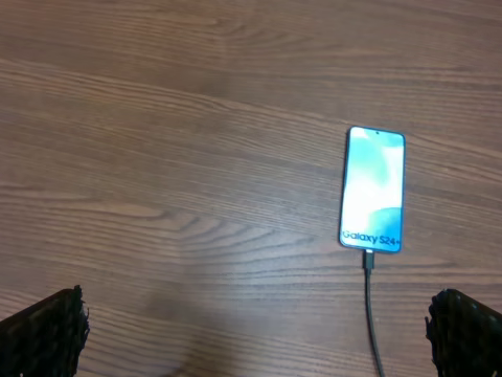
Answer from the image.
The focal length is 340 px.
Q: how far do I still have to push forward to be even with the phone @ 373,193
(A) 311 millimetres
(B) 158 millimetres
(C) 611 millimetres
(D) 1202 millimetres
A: A
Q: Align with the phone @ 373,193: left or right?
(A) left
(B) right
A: B
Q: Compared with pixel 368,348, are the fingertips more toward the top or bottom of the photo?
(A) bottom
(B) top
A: B
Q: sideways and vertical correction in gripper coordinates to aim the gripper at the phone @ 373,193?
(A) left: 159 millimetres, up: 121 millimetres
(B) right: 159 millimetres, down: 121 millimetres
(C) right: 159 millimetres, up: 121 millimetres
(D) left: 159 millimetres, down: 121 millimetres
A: B
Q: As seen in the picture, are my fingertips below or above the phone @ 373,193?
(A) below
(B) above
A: A
